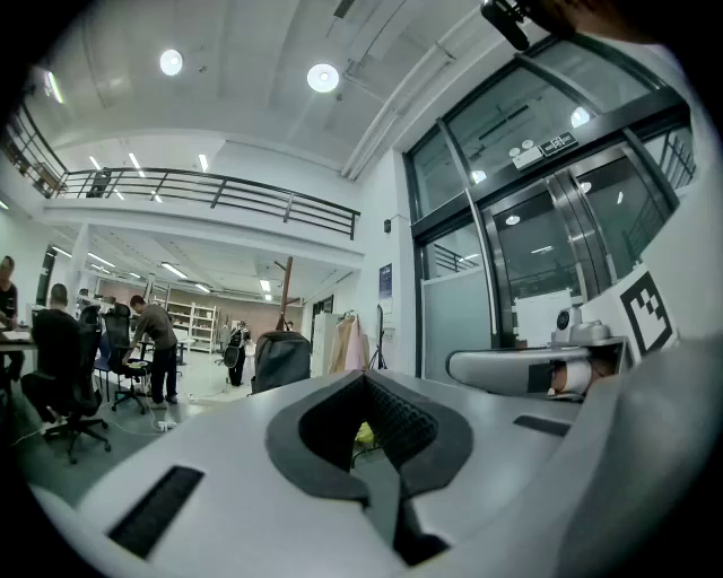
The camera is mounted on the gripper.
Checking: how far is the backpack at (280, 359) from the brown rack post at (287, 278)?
51.1 cm
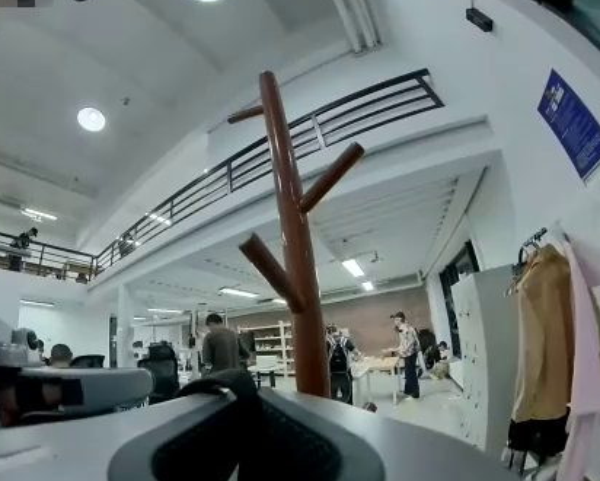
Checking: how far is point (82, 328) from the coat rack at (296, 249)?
810.8 cm
